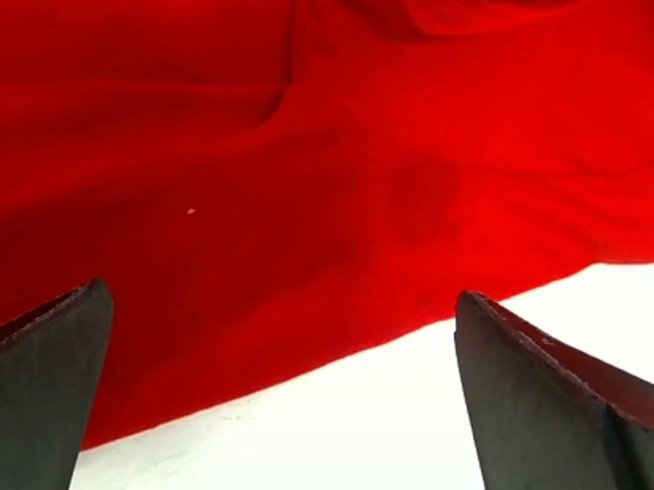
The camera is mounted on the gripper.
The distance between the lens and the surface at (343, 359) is 227 millimeters.
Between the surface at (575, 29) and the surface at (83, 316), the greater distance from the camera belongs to the surface at (575, 29).
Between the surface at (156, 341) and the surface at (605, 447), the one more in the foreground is the surface at (605, 447).
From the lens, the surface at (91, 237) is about 157 millimeters away.
